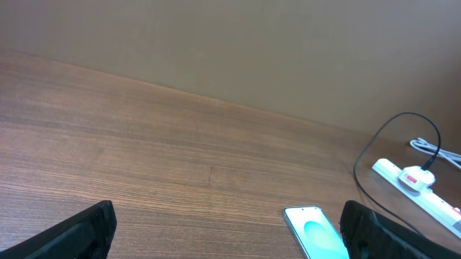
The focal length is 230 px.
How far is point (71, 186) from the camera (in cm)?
27.6
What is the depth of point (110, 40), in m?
0.522
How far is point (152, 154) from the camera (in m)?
0.368
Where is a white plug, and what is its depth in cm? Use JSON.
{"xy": [418, 178], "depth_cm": 47.0}
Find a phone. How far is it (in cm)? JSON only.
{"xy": [318, 237], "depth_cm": 31.5}
